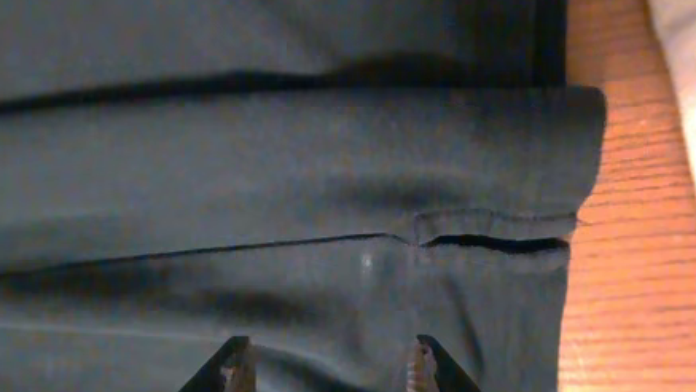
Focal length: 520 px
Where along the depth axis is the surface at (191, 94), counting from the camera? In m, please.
0.157 metres.
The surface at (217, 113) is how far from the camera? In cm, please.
15.3 centimetres.
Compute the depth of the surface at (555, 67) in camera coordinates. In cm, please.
14.1 centimetres.
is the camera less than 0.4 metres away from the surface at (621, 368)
Yes.
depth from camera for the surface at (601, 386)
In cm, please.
17.7 centimetres.
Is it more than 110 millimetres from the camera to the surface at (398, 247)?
Yes.
